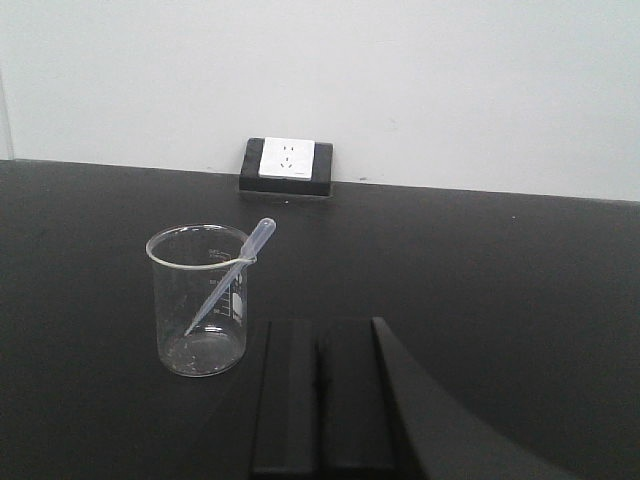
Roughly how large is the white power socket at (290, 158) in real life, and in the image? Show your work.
Actual size ≈ 8.4 cm
Endpoints: (261, 156), (312, 160)
Apparent size = √((312 − 261)² + (160 − 156)²) = 51 px
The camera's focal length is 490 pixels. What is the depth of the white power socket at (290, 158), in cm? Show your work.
Depth = focal length × actual size ÷ apparent size = 490 × 8.4 ÷ 51 = 80.7 cm
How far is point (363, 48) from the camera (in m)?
0.795
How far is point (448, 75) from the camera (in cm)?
80.5
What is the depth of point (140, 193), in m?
0.751
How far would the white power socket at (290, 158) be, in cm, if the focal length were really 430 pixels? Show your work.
Depth = focal length × actual size ÷ apparent size = 430 × 8.4 ÷ 51 = 70.8 cm
